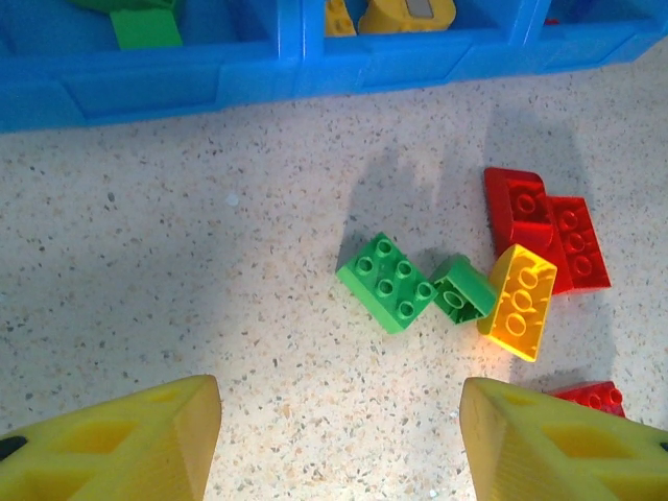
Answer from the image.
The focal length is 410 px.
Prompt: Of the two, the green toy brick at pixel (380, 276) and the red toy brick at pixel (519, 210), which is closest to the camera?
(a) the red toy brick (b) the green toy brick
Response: (b)

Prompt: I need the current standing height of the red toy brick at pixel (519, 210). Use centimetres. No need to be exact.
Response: 2 centimetres

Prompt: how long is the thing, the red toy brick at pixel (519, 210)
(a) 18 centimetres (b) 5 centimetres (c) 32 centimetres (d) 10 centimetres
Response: (b)

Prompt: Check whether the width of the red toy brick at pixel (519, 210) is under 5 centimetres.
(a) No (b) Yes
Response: (b)

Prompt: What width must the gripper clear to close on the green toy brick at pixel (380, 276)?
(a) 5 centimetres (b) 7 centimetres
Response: (a)

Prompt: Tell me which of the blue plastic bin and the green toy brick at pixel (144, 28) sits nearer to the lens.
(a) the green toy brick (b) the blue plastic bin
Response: (b)

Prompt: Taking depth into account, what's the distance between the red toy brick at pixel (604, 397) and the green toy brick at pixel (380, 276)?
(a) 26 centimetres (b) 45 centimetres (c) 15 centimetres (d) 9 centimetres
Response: (c)

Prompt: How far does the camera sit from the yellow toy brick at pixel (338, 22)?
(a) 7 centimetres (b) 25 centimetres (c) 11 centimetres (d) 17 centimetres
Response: (b)

